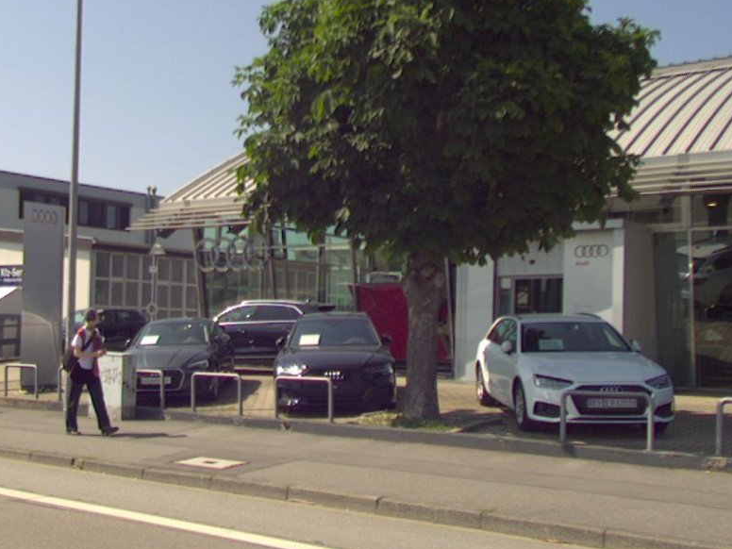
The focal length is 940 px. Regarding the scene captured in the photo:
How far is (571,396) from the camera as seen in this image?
1188cm

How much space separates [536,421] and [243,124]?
5294 millimetres

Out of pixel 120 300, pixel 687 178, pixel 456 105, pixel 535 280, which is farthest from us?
pixel 120 300

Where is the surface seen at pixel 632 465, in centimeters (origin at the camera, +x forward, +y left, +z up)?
(1056, -275, -197)

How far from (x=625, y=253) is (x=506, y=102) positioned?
7842 mm

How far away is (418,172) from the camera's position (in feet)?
39.9

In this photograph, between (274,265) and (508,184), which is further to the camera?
(274,265)

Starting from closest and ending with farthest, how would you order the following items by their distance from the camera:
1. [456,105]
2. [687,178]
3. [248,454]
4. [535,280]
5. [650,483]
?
1. [650,483]
2. [248,454]
3. [456,105]
4. [687,178]
5. [535,280]

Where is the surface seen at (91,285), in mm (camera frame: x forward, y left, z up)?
(33899, 10203, -384)

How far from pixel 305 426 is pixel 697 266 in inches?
382

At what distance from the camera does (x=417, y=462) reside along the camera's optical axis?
1046cm

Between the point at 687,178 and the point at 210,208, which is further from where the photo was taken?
the point at 210,208

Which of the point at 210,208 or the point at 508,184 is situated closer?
the point at 508,184

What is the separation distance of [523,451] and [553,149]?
3662 mm

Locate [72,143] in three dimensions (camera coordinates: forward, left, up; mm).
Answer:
(15362, 4934, 2158)

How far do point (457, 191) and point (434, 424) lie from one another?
9.58 ft

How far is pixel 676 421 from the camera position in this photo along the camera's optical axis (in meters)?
12.9

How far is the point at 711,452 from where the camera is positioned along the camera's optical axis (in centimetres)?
1031

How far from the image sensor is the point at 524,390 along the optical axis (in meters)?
12.6

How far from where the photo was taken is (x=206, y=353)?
16000 millimetres

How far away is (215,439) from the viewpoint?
12.2 meters

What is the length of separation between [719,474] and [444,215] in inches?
171

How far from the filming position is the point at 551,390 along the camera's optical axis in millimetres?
12006
